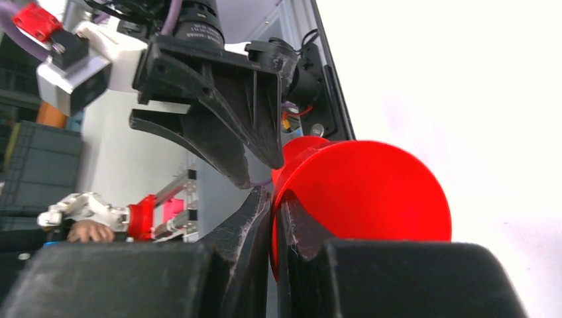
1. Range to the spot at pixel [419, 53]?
Roughly 0.392 m.
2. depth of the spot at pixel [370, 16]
Roughly 0.470 m.
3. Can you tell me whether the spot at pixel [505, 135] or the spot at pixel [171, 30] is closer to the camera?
The spot at pixel [171, 30].
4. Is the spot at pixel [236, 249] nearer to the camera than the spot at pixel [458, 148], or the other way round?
The spot at pixel [236, 249].
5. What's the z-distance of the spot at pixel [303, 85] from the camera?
Roughly 0.487 m.
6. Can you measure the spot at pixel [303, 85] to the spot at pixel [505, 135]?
Roughly 0.290 m.
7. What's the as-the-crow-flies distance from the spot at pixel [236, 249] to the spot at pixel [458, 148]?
Roughly 0.348 m.
